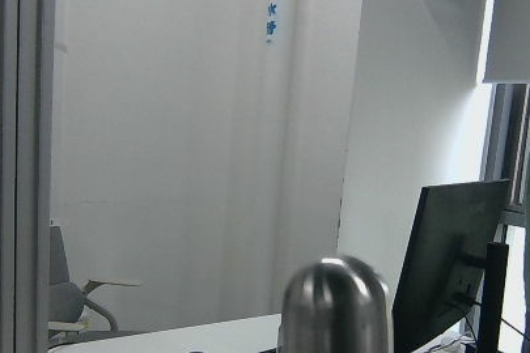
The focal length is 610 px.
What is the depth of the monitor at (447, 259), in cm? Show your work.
Real size: about 31.0 cm
Endpoints: (427, 341), (466, 184)
Apparent size = sqrt((466 - 427)^2 + (341 - 184)^2) = 162 px
Depth = focal length * real size / apparent size = 610 * 31.0 / 162 = 116.7 cm
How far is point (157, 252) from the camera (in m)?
2.778
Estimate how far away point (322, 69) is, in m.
2.457
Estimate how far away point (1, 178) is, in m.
0.551
